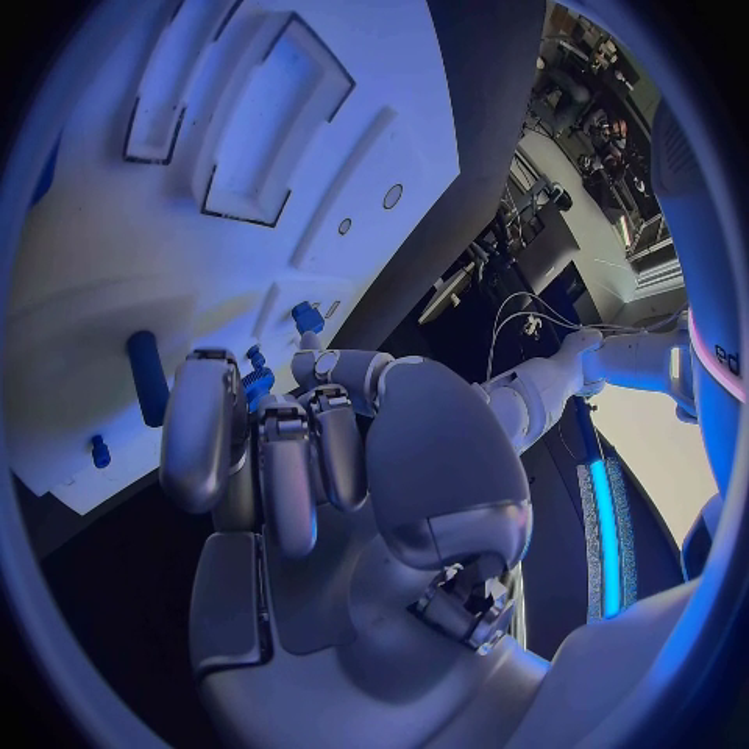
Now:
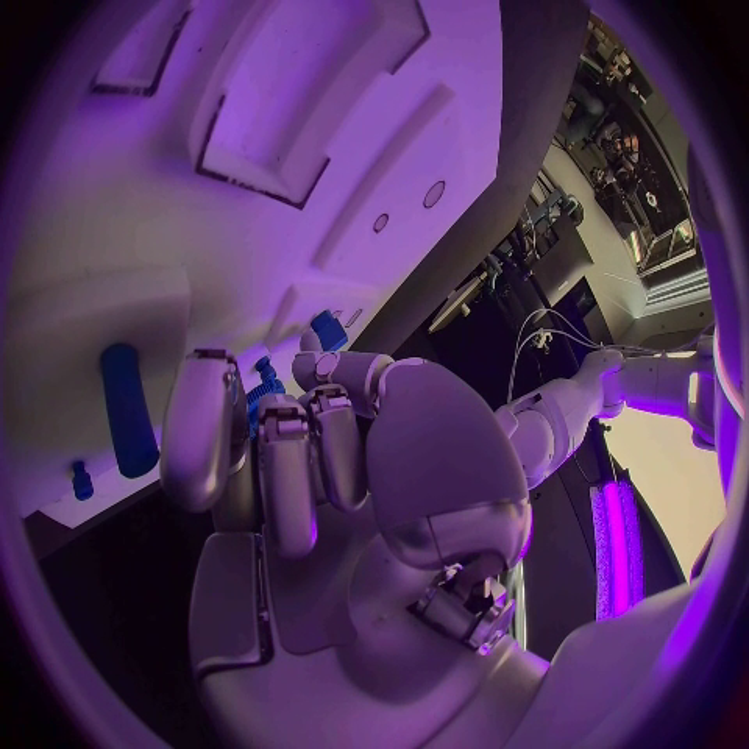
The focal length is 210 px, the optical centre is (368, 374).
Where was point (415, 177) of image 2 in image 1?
[371, 185]
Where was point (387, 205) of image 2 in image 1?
[349, 211]
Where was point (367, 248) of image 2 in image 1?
[336, 248]
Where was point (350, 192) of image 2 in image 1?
[316, 206]
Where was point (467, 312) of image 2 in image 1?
[457, 303]
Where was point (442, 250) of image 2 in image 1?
[415, 243]
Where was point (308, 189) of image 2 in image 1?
[277, 213]
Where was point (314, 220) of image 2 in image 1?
[287, 232]
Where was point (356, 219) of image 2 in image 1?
[322, 226]
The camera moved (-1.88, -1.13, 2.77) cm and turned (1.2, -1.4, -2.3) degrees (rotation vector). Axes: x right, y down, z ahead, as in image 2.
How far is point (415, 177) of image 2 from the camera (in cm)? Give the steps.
Match in image 1: (371, 185)
Lens distortion: too large to triangulate
Estimated depth ≈ 10.5 cm
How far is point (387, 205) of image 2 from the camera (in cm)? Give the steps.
Match in image 1: (349, 211)
Lens distortion: too large to triangulate
Estimated depth ≈ 11.2 cm
